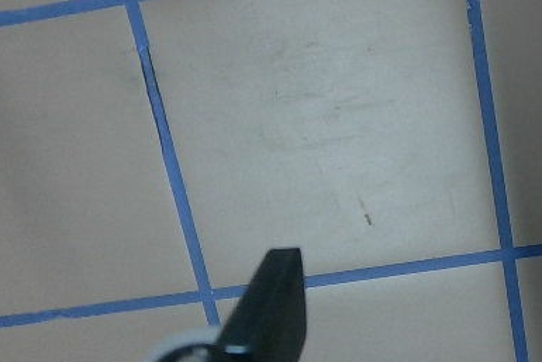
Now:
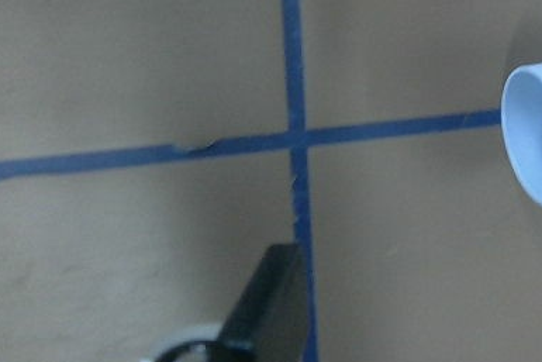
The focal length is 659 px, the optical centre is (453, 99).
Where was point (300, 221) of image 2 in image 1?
[472, 8]
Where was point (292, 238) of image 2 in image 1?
[467, 22]
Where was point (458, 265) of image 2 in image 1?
out of view
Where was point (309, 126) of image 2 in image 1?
out of view
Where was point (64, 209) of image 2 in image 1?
[302, 0]
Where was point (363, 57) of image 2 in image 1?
out of view
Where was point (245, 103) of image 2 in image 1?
out of view
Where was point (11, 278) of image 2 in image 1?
[274, 51]
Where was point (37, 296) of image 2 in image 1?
[291, 65]
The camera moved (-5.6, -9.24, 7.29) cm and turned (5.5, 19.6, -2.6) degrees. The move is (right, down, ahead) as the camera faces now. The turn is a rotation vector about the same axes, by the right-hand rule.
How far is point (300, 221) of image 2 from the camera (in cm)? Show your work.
In image 1: (472, 8)
Lens distortion: small
Without the rotation = (472, 8) rotated by (-5.5, -19.6, 2.6) degrees = (243, 65)
Disparity in y = 65 - 221 = -156 px
Pixels from centre = 65 - 99 = -34 px
Depth = (focal length * move down - pixels from centre * move ahead) / disparity = (659 * (-9.24) - (-34) * 7.29) / (-156) = (-6089.16 - (-247.86)) / (-156) = -5841.3 / (-156) = 37.4 cm
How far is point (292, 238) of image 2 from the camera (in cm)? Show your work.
In image 1: (467, 22)
Lens distortion: small
Without the rotation = (467, 22) rotated by (-5.5, -19.6, 2.6) degrees = (237, 79)
Disparity in y = 79 - 238 = -159 px
Pixels from centre = 79 - 99 = -20 px
Depth = (focal length * move down - pixels from centre * move ahead) / disparity = (659 * (-9.24) - (-20) * 7.29) / (-159) = (-6089.16 - (-145.8)) / (-159) = -5943.36 / (-159) = 37.4 cm
